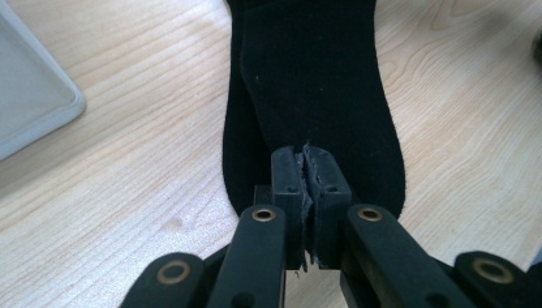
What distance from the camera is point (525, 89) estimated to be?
20.0 cm

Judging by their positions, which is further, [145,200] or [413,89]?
[413,89]

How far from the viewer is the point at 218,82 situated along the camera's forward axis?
182 mm

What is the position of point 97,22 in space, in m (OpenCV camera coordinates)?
(-0.122, -0.092, 0.196)

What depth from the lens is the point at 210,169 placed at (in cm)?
15.6

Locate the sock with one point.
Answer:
[313,82]

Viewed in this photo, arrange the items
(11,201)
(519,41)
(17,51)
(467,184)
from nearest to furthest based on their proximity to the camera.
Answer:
(17,51) < (11,201) < (467,184) < (519,41)

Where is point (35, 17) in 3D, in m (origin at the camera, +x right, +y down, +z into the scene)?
(-0.162, -0.094, 0.193)

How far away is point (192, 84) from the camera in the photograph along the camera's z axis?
180 millimetres

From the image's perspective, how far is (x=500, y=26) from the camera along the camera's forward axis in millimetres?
227

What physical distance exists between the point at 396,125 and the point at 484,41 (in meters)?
0.118

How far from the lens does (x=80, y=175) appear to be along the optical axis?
0.489ft

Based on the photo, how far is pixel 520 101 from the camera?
19.5 cm

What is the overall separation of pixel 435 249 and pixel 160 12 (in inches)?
9.19

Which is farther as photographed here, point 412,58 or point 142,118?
point 412,58

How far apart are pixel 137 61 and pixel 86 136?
59mm

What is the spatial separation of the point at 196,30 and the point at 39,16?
0.354 feet

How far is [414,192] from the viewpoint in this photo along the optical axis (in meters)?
0.160
